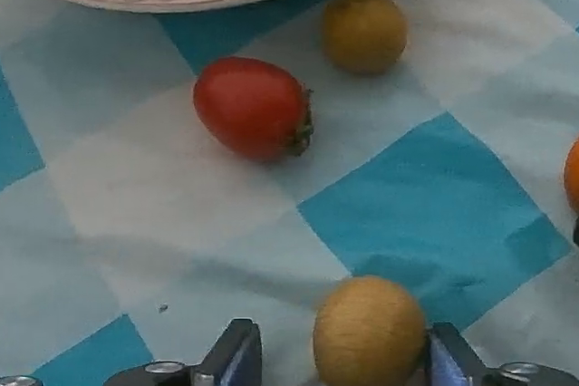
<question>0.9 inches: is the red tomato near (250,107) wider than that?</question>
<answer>Yes</answer>
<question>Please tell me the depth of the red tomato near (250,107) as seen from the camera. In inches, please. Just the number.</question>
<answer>7.0</answer>
